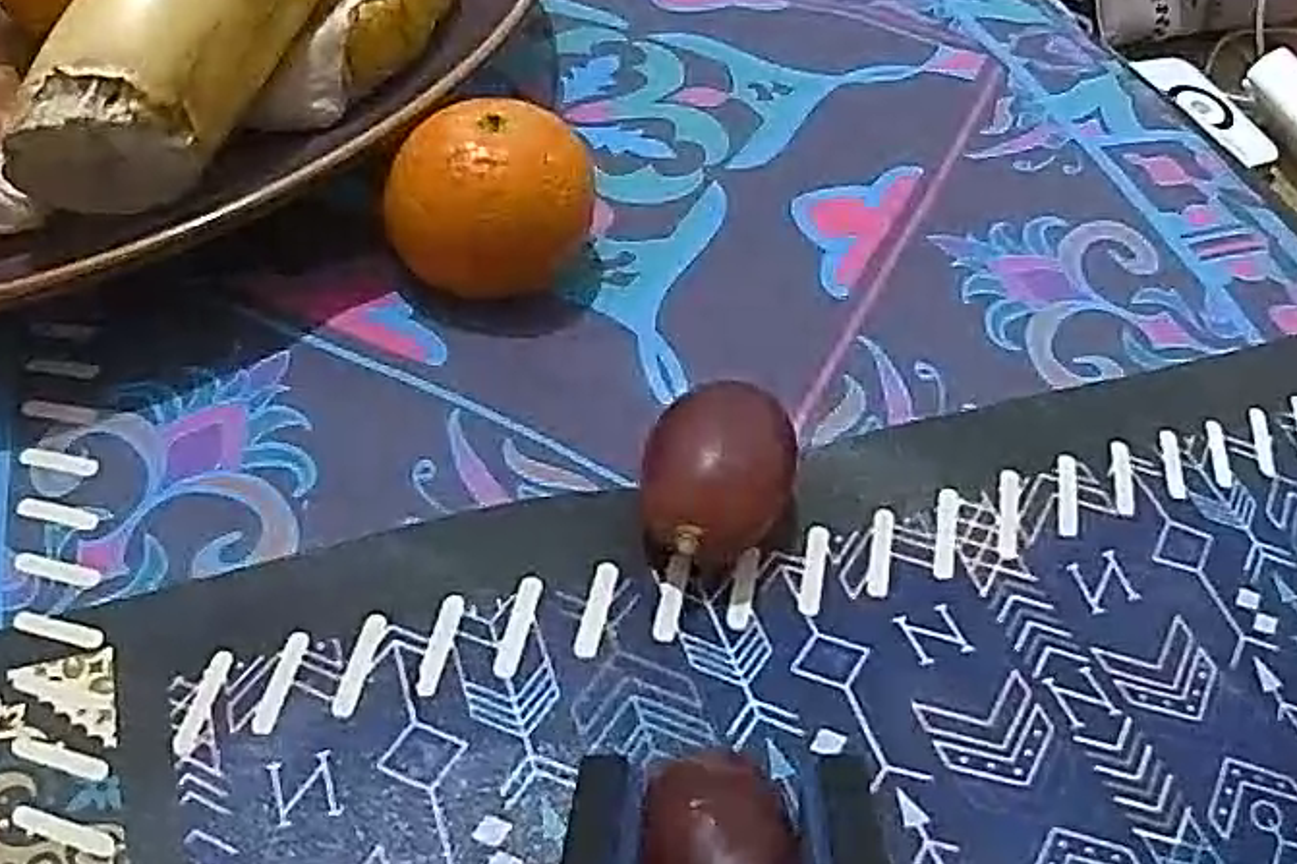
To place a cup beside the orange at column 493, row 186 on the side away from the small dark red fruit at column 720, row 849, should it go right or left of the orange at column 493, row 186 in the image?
left
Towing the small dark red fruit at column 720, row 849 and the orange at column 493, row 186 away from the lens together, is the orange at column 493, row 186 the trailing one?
no
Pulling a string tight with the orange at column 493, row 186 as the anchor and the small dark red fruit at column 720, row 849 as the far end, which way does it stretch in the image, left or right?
right
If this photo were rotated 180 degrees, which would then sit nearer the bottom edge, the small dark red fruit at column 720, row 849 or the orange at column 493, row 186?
the orange
